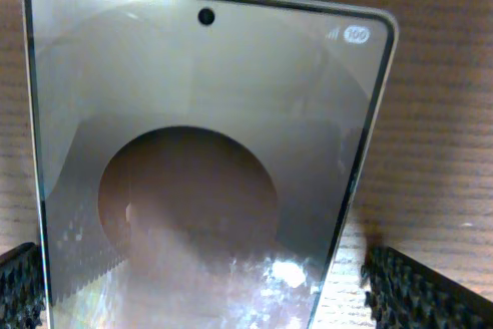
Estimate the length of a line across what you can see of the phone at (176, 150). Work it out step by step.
Actual size ≈ 8.2 cm
Endpoints: (34, 150), (365, 150)
Size in the image = 365 - 34 = 331 px
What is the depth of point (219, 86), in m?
0.07
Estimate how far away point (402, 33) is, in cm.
7.3
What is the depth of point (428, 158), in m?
0.08
